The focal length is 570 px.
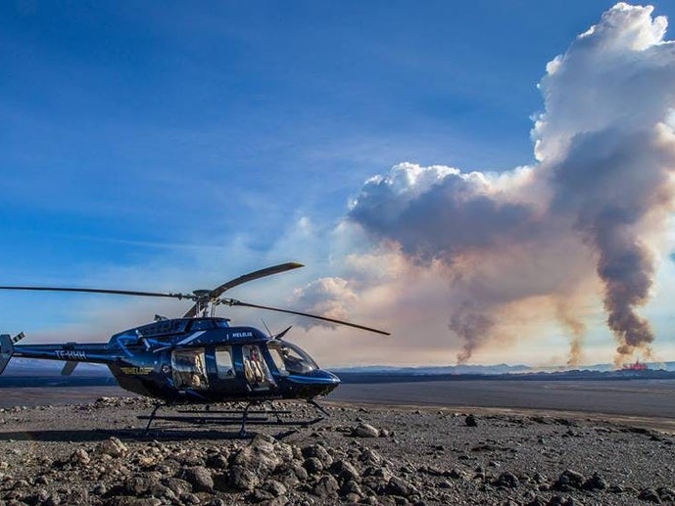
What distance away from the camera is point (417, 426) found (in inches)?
876

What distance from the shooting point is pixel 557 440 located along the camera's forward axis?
18.9m

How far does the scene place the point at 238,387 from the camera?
18.0m

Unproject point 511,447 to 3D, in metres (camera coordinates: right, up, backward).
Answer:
(5.16, -5.78, -16.73)

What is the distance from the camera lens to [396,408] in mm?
40781

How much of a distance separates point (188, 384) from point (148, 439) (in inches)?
80.9

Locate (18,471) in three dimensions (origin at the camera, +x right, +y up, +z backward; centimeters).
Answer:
(-653, -448, -1179)

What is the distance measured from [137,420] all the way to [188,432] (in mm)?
4631

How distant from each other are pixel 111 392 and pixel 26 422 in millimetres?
44855

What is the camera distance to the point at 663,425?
1230 inches

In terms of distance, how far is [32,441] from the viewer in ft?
52.8

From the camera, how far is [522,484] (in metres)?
11.5

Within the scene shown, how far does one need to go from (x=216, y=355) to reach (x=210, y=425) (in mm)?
4045

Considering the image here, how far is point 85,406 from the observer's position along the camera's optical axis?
97.2ft

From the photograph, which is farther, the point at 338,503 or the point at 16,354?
the point at 16,354

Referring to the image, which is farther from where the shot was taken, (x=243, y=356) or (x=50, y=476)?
(x=243, y=356)

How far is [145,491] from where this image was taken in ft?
30.8

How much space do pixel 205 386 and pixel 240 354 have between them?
1505 mm

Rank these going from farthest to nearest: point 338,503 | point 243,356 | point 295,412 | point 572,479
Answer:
point 295,412
point 243,356
point 572,479
point 338,503

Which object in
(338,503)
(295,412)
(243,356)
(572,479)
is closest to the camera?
(338,503)

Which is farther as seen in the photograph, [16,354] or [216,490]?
[16,354]

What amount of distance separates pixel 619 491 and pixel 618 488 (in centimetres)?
11

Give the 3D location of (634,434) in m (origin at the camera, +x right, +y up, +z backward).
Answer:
(11.84, -7.25, -22.45)
